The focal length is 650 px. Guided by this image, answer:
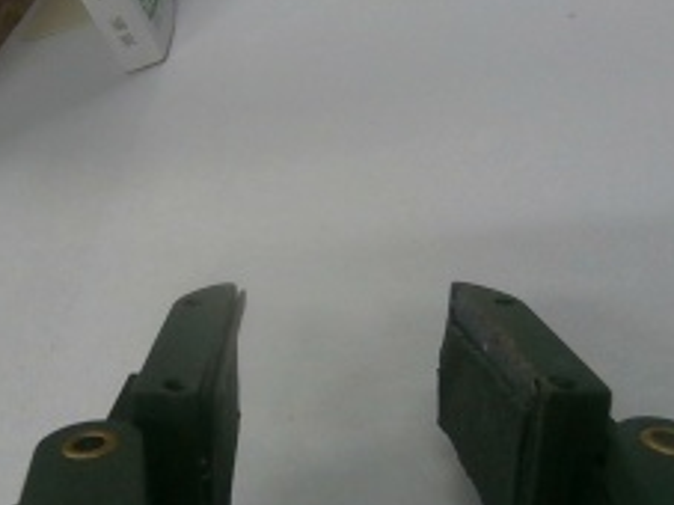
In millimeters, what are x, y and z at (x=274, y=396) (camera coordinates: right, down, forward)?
(-13, 30, 132)

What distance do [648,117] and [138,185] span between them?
135mm

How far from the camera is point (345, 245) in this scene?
0.15 meters

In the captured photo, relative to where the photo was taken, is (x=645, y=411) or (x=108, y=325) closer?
(x=645, y=411)

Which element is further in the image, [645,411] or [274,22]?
[274,22]

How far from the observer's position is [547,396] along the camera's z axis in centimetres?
7.0

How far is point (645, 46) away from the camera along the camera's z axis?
0.17m

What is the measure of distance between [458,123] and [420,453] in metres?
0.09

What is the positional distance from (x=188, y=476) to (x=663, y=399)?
83mm

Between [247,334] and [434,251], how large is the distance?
0.05 metres

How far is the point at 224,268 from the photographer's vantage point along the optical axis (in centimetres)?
16.0

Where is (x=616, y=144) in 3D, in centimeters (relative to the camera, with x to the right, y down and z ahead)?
(6.1, -2.4, 14.9)

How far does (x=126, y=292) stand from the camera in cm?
16.4

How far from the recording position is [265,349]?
0.14m

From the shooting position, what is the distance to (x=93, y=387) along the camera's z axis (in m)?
0.15

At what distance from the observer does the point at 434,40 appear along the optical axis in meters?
0.19

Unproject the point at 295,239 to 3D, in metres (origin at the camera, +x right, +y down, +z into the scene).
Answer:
(-0.010, -0.003, 0.159)

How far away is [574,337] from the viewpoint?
123 mm

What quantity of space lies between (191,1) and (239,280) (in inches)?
5.86

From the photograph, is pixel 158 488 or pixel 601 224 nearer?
pixel 158 488

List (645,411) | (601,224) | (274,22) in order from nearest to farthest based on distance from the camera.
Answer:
(645,411), (601,224), (274,22)

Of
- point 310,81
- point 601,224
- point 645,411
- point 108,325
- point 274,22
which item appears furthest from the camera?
point 274,22

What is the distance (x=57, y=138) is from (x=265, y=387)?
0.460 feet
